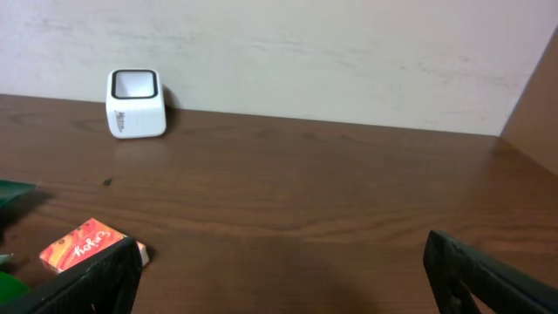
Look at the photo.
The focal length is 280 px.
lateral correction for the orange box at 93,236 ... Left.
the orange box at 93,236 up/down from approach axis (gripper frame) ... Down 10.2 cm.
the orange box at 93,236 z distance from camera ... 25.6 cm.
